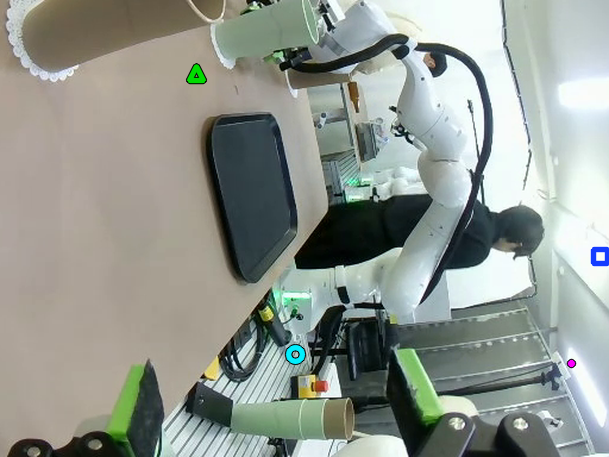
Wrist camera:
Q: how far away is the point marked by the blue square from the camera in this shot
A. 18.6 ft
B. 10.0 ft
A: B
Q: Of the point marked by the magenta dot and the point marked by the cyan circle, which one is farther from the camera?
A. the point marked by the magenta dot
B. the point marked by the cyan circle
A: A
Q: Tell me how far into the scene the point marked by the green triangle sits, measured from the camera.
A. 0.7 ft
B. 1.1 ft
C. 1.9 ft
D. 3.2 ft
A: C
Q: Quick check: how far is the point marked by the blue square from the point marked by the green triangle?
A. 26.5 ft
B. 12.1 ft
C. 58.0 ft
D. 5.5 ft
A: B
